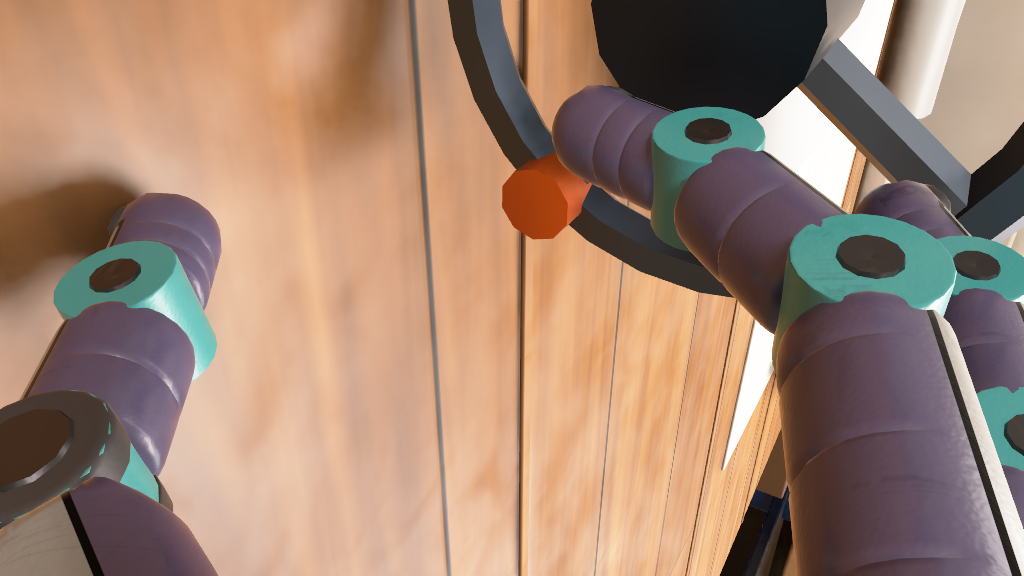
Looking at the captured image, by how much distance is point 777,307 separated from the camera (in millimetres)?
80

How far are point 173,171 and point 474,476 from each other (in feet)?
0.55

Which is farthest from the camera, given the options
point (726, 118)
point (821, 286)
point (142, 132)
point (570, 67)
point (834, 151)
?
point (834, 151)

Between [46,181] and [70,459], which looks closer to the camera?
[70,459]

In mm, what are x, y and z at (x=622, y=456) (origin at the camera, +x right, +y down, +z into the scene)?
(62, 94, 436)

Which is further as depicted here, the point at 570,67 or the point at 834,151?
the point at 834,151

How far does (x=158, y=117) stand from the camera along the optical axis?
12.1 cm

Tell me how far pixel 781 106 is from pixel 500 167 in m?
0.11

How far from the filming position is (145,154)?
0.395 feet

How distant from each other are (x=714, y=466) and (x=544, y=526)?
1.550ft

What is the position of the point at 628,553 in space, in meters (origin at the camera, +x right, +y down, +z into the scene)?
(0.078, 0.178, 0.523)

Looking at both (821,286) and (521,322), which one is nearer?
(821,286)

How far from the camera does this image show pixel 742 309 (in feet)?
2.17

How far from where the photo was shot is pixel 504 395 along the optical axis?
26.8 cm

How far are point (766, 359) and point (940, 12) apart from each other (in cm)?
57.7

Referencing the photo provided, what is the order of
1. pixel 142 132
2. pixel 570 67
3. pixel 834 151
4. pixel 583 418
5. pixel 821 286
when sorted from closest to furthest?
pixel 821 286
pixel 142 132
pixel 570 67
pixel 583 418
pixel 834 151

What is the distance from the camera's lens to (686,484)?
2.148 feet

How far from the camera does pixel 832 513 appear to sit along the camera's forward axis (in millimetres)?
56

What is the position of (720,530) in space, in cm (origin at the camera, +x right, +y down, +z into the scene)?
(26.3, 30.6, 98.1)

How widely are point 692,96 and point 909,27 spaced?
115.8 cm

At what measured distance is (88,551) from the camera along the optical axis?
0.07 meters

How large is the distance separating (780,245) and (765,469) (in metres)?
1.55

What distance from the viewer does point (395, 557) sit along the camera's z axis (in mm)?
230
